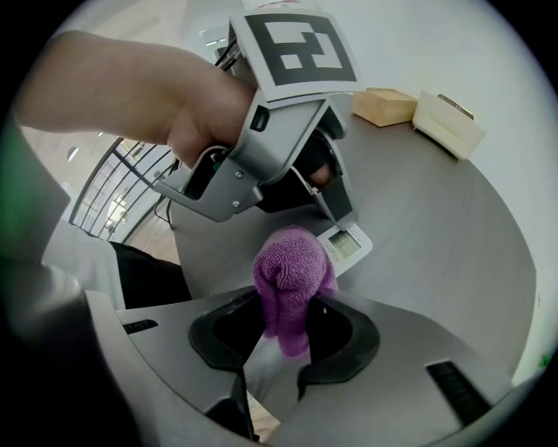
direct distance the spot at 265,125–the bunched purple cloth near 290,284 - 9.5 centimetres
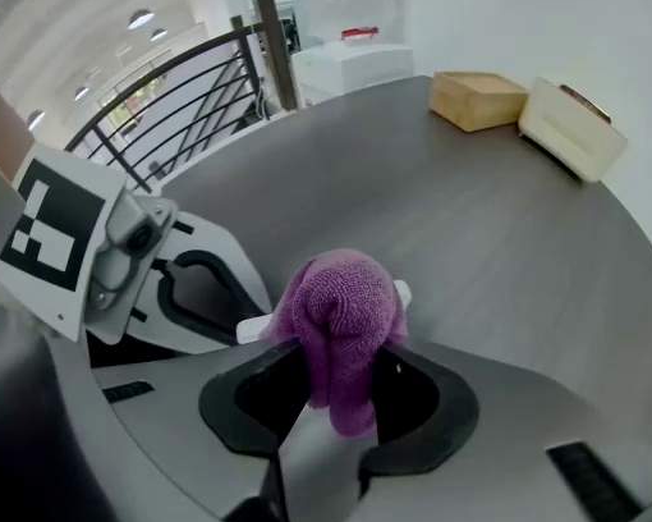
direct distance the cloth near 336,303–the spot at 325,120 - 39.3 centimetres
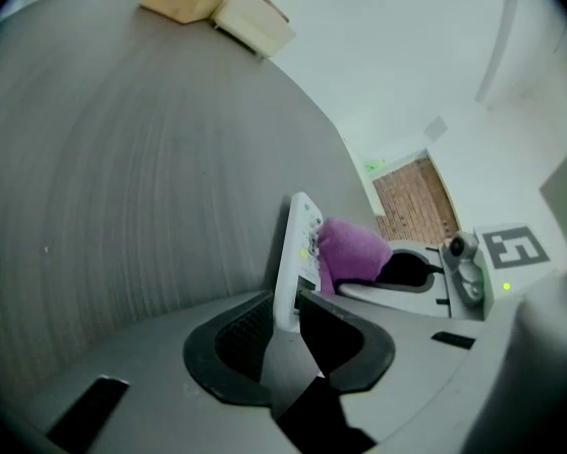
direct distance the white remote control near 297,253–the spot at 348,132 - 115.1 centimetres
